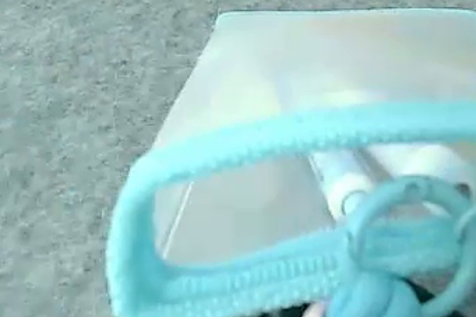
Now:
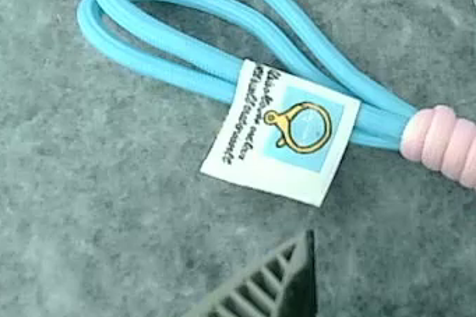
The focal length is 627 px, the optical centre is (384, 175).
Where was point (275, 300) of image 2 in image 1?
on the gripper
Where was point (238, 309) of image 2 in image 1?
on the gripper
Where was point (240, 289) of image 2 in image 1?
on the gripper
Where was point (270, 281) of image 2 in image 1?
on the gripper
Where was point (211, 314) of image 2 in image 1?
on the gripper
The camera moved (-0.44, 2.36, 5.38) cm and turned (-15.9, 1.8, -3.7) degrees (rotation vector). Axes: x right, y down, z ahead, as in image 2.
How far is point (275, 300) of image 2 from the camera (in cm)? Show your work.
In image 1: it moves with the camera, so can't triangulate
Estimated depth ≈ 11.2 cm
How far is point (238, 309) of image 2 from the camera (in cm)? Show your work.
In image 1: it moves with the camera, so can't triangulate
Estimated depth ≈ 11.0 cm
